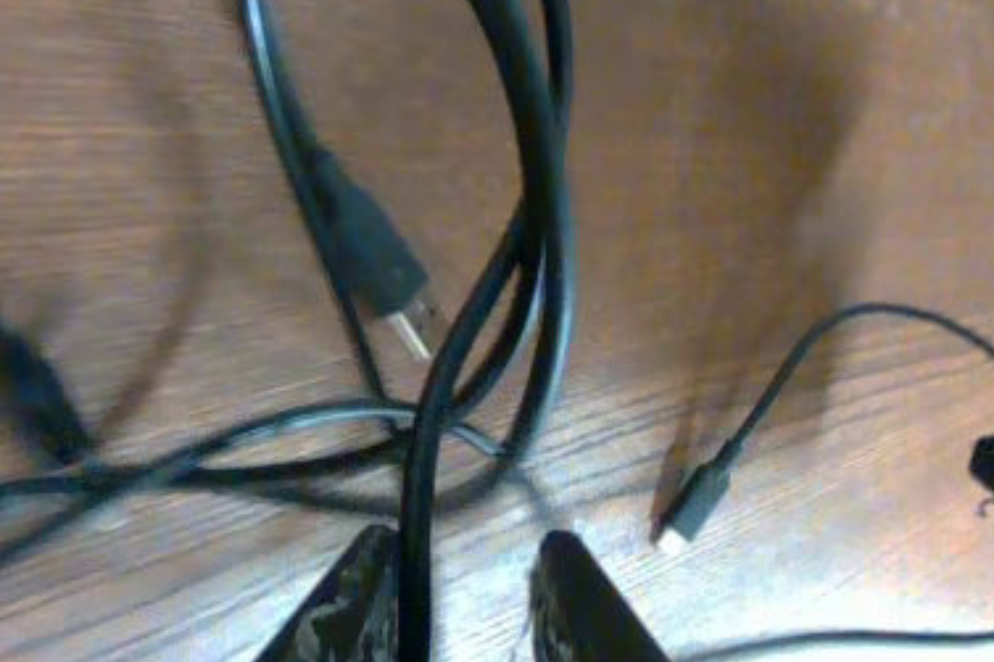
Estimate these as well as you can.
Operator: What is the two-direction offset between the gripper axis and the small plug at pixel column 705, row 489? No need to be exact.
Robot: right 7 cm, down 11 cm
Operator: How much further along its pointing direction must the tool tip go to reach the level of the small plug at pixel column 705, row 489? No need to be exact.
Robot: 15 cm
